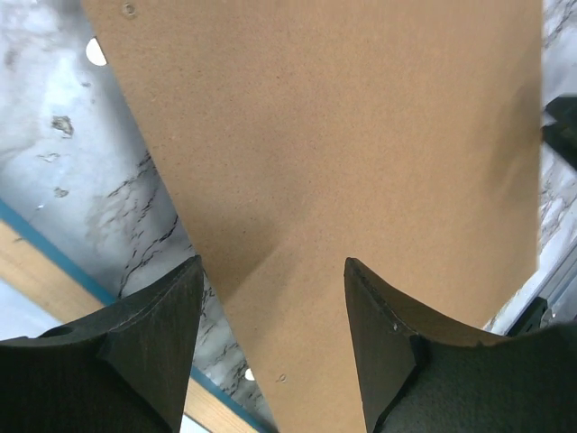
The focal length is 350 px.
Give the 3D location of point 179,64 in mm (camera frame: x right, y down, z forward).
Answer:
(-44, -62, 139)

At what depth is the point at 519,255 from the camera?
365 mm

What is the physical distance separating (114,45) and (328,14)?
10.0cm

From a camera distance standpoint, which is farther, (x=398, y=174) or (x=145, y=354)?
(x=398, y=174)

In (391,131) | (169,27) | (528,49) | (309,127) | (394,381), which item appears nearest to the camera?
(394,381)

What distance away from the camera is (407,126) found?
22.0cm

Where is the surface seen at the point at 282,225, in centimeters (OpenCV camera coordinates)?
(-0.5, 0.3, 18.7)

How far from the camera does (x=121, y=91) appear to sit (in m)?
0.137

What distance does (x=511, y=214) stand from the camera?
0.329 m

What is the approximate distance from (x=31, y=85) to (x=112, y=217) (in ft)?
0.180

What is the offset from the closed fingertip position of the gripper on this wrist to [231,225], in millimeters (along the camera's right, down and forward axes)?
(-22, -17, 21)

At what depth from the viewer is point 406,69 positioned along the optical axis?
0.207 m

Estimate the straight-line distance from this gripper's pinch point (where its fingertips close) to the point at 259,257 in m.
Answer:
0.036

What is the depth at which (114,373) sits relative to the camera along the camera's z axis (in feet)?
0.228

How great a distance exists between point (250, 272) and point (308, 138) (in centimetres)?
7.5

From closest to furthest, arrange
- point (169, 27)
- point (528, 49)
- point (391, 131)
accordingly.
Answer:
point (169, 27) < point (391, 131) < point (528, 49)

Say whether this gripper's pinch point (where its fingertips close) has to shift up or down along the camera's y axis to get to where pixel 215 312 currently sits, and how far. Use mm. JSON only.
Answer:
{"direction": "down", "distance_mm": 30}

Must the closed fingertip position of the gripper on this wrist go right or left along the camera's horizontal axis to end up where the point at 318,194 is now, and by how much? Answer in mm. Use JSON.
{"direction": "right", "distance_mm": 22}

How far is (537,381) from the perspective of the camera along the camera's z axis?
38mm

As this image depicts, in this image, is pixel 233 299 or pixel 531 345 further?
pixel 233 299

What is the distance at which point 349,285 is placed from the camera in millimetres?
135

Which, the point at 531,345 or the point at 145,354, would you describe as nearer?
the point at 531,345

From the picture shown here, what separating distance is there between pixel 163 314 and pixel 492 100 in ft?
0.906

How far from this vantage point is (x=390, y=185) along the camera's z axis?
22.6 centimetres

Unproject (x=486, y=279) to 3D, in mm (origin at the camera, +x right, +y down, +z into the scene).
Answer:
(187, 56, 336)

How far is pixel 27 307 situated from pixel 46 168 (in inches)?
2.23
